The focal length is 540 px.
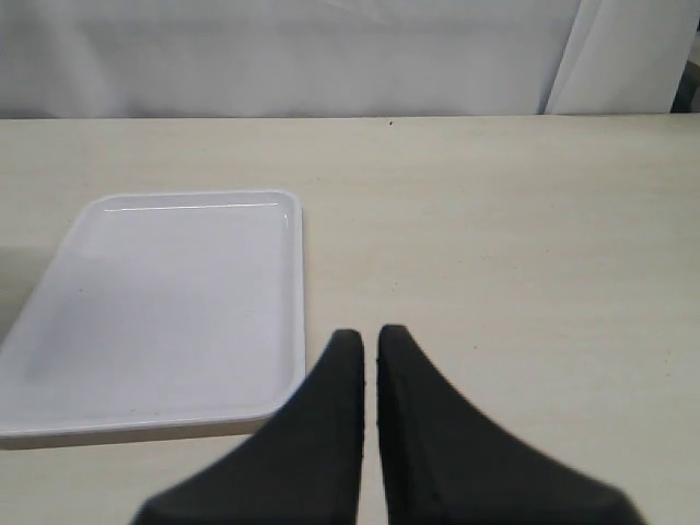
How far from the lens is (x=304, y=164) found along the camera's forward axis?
1.926ft

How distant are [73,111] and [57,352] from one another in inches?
16.81

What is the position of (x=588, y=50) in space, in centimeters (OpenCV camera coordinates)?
(28.8, -22.7, 65.4)

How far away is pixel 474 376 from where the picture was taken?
0.345m

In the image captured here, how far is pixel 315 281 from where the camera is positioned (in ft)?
1.382

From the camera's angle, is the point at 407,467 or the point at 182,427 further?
the point at 182,427

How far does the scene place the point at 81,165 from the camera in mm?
578

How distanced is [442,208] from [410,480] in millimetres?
461

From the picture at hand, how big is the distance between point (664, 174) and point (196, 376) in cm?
51.7

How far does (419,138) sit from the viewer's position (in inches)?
25.52

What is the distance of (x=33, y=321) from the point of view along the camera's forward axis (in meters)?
0.378

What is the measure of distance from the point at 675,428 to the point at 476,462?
319mm

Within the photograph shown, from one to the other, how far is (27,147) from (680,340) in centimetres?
65.7

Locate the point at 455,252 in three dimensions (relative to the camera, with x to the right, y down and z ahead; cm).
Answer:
(9.0, 1.1, 45.5)

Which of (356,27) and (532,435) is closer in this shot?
(532,435)

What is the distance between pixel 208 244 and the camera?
0.459 metres

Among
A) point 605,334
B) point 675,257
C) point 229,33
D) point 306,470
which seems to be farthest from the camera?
point 229,33

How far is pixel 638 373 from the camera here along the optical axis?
1.150 ft

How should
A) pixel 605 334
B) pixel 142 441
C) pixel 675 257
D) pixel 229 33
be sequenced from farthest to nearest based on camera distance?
1. pixel 229 33
2. pixel 675 257
3. pixel 605 334
4. pixel 142 441

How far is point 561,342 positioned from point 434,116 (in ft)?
1.353

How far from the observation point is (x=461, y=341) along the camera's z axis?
370 mm

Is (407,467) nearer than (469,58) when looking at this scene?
Yes

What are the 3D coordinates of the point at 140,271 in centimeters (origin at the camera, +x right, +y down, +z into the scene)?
(-16.5, 2.5, 42.8)
